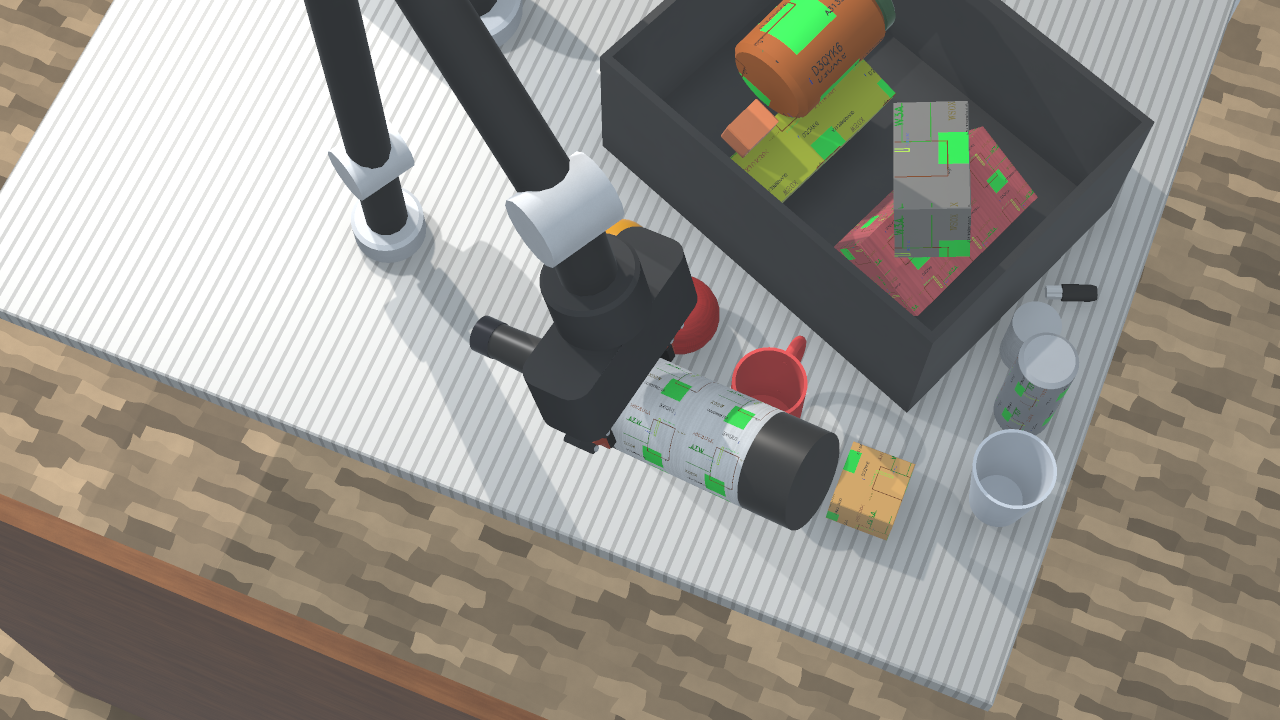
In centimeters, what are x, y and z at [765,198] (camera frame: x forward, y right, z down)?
(171.5, 11.0, -14.2)

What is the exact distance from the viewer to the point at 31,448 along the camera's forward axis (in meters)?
2.753

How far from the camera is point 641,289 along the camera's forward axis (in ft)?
4.347

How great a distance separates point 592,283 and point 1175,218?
5.901 ft

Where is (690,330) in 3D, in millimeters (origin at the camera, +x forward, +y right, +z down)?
(1789, 46, -27)

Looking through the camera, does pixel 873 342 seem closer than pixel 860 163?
Yes

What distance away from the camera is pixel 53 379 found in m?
2.792

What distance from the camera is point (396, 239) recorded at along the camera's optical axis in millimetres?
1848

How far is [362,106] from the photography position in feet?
5.319

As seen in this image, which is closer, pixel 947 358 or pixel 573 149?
pixel 947 358

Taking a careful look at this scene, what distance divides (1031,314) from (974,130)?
18.4 cm

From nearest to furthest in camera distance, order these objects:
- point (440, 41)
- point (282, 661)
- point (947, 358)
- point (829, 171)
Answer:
point (440, 41) < point (282, 661) < point (947, 358) < point (829, 171)

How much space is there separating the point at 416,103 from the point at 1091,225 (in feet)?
2.205

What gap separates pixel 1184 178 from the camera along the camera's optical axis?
114.89 inches

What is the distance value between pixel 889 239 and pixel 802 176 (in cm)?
9.9

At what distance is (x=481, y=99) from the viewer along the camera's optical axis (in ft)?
4.052

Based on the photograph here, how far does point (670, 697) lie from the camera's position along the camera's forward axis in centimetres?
262.5
